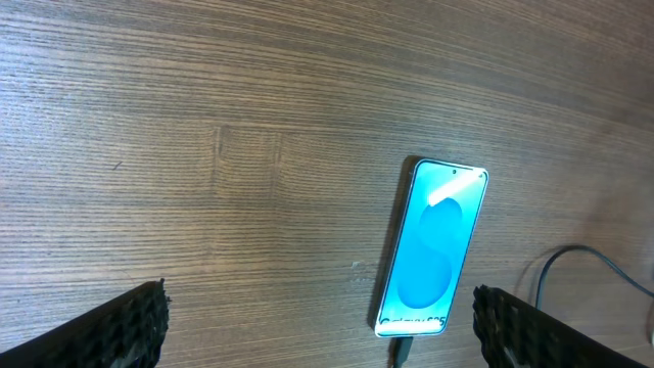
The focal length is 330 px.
(1) How far ahead of your fingertips is the phone at (444, 197), counting only the way the gripper faces, in metres? Format: JSON
Solution: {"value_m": 0.153}
(2) I need to center on the phone at (444, 197). Shift left or right? Format: JSON
Solution: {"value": "right"}
